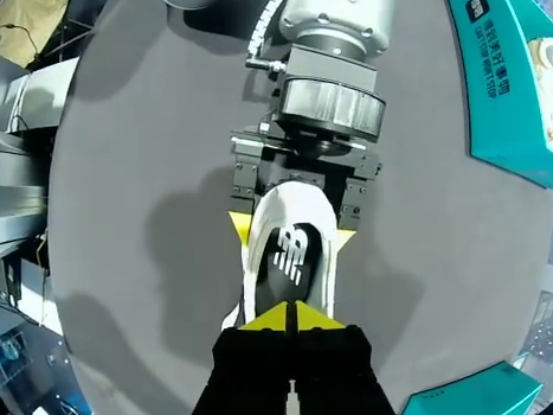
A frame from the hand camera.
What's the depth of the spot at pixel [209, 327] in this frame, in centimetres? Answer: 27.8 cm
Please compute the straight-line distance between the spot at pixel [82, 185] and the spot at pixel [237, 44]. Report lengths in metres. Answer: 0.275 m
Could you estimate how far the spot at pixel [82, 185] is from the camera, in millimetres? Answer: 265 mm
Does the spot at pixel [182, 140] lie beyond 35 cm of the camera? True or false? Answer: False
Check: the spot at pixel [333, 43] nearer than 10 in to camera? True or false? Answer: True
